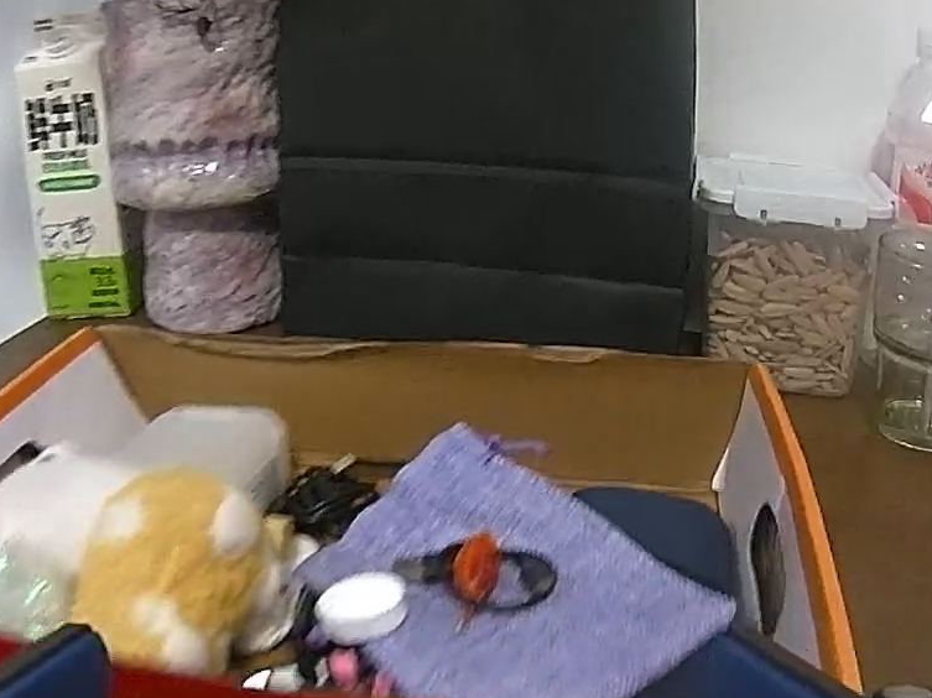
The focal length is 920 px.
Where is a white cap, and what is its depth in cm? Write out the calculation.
Location: (359, 607)
Opposite edges: (314, 609), (407, 609)
Apparent span = 407 − 314 = 93 px
True span ≈ 3.3 cm
Distance from the camera = focal length × true span ÷ apparent span = 920 × 3.3 ÷ 93 = 32.6 cm
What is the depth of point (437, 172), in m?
0.54
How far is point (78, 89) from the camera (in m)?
0.61
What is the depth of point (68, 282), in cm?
67.7
